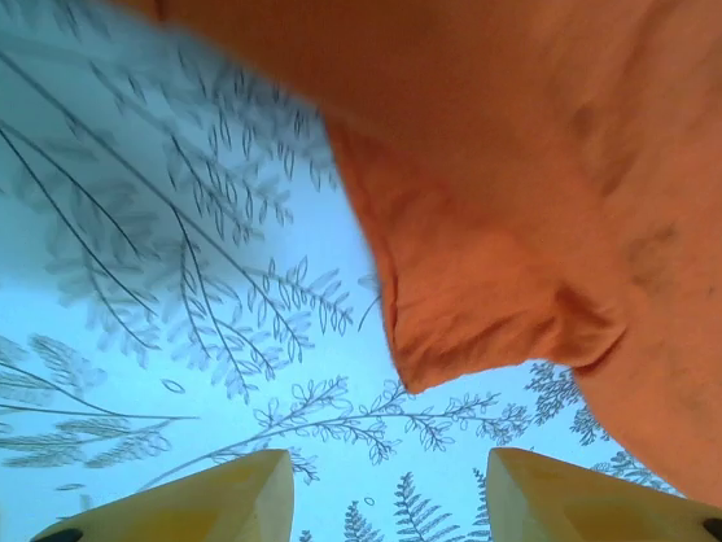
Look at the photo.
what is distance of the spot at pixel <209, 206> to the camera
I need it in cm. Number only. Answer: 11.2
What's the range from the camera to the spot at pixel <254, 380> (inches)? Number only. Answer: 5.2
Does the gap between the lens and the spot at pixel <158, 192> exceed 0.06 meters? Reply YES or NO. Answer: YES
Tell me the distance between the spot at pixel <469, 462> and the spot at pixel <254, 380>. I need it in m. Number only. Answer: 0.089
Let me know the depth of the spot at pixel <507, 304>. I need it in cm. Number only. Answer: 14.9
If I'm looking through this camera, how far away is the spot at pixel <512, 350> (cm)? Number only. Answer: 15.5
